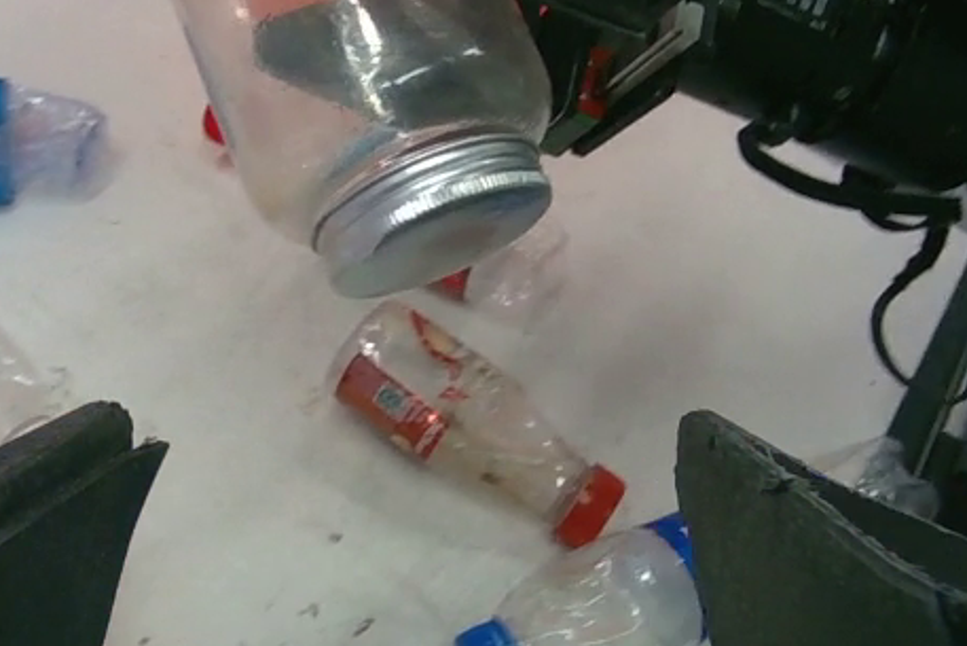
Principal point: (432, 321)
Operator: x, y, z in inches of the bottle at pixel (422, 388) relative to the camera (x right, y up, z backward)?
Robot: (-0.2, -1.3, -17.5)
